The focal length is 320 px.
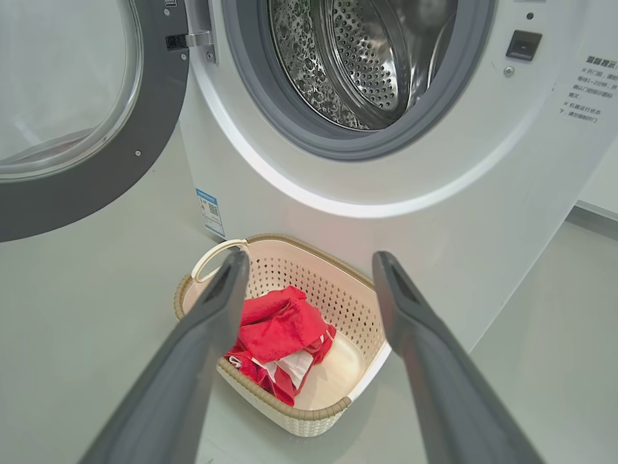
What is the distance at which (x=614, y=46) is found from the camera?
232 millimetres

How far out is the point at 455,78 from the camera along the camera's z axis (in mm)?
313

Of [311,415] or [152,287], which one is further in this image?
[152,287]

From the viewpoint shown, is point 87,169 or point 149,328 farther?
point 149,328

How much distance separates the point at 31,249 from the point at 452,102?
0.867 m

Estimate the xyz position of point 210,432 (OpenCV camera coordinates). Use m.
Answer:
(-0.142, 0.286, 0.421)

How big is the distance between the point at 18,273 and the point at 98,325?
0.842 feet

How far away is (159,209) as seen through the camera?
0.827m

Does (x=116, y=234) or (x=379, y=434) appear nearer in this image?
(x=379, y=434)

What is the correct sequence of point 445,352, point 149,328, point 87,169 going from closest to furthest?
point 445,352 < point 87,169 < point 149,328

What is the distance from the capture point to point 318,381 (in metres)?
0.478

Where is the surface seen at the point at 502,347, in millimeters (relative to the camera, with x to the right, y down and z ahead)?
(348, 208, 559)

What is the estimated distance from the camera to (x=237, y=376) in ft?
1.141

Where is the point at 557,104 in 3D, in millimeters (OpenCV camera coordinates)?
(204, -104, 267)

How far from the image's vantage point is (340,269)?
49.6 centimetres

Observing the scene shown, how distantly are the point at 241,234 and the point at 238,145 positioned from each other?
0.619 feet

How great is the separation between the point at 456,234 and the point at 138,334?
535 millimetres

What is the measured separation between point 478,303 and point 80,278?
0.731 m

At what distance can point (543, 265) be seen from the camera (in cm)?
72.7

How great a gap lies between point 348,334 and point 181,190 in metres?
0.642

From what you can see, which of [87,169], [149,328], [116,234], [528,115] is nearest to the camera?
[528,115]

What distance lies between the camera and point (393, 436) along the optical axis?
17.15 inches

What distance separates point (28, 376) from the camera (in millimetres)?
459
